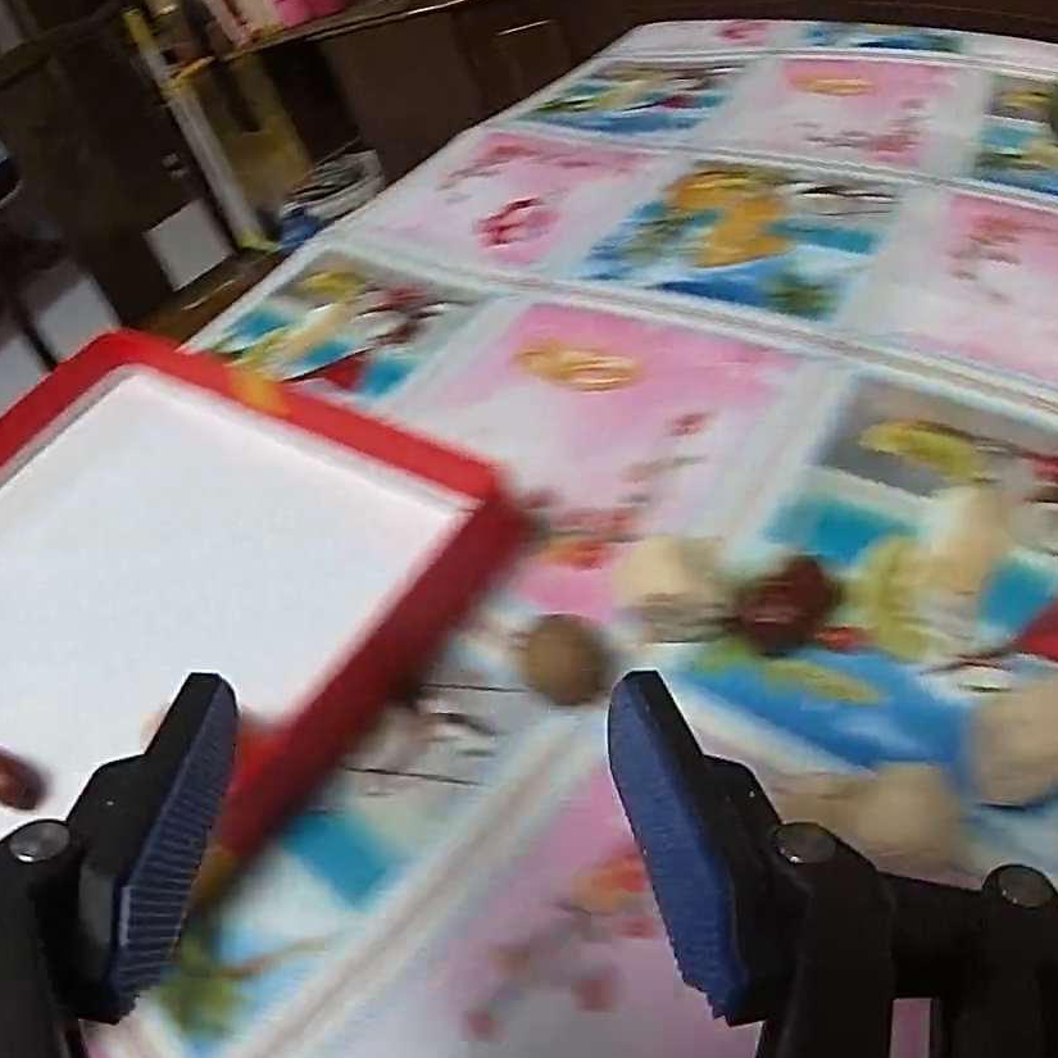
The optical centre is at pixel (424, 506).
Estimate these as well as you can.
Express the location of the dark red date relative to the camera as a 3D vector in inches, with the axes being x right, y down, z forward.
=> 3.4, 1.0, 6.7
